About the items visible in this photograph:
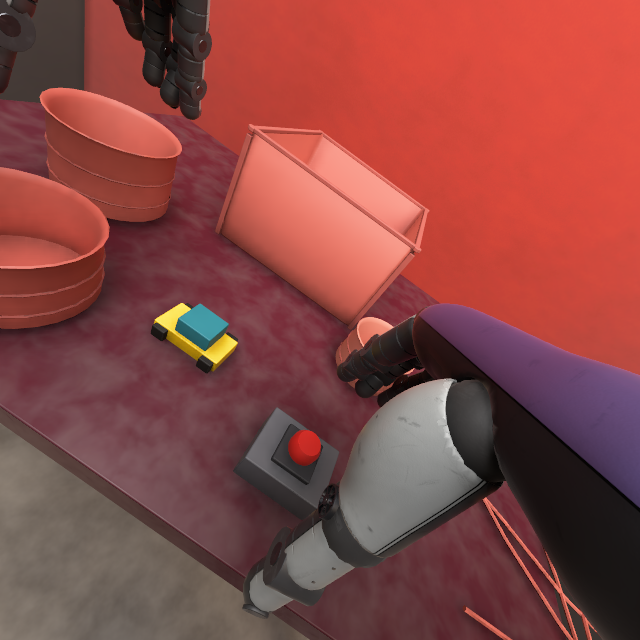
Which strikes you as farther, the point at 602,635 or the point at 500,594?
the point at 500,594

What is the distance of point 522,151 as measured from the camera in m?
1.093

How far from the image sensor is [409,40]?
1049 millimetres

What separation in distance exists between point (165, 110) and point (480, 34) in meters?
1.391

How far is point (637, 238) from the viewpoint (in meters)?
1.104

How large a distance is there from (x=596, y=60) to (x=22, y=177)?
1.493 metres

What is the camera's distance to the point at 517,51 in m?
0.975

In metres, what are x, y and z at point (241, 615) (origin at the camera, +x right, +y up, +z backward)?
(-0.216, -0.812, -0.815)

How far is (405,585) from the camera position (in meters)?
0.355

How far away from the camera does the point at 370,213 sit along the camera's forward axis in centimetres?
51.4

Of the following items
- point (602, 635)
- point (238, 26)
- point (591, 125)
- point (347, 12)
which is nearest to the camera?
point (602, 635)

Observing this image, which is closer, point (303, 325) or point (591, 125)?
point (303, 325)

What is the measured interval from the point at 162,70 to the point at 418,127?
108.6 cm

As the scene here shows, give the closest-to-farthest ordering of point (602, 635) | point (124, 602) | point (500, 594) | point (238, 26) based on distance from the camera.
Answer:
point (602, 635) < point (500, 594) < point (124, 602) < point (238, 26)

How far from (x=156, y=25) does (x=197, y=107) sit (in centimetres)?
8.1

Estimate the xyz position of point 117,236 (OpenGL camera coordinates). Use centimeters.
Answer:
(-33.9, 14.0, -49.6)

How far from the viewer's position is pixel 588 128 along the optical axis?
3.301 feet

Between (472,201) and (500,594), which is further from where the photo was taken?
(472,201)

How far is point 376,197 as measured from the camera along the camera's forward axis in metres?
0.828

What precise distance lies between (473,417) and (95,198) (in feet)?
1.970

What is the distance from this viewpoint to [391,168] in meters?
1.263

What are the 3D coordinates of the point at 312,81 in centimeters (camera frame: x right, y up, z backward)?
(-3.1, 97.0, -120.6)

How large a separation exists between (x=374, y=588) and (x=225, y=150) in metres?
1.134
